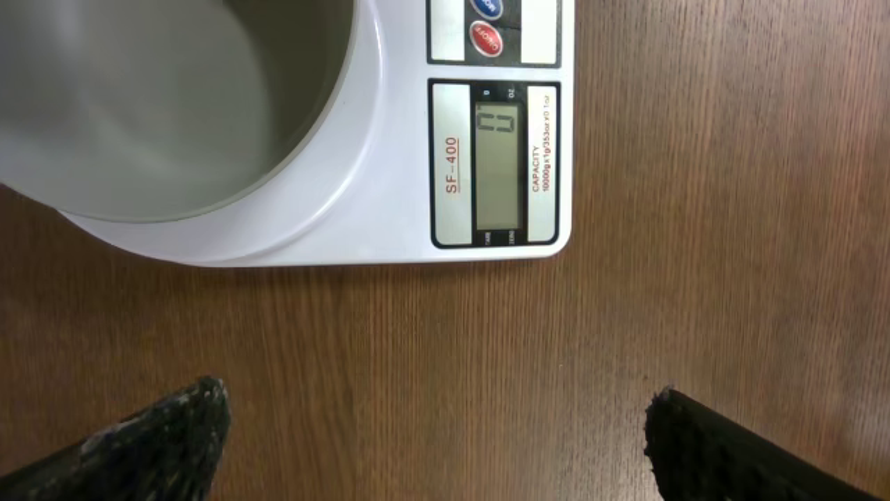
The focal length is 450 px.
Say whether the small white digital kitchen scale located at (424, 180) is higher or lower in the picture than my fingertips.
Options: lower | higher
higher
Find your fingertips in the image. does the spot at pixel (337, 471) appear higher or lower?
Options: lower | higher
lower
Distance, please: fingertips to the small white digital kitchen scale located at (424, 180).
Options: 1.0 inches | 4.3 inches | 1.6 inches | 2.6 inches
4.3 inches
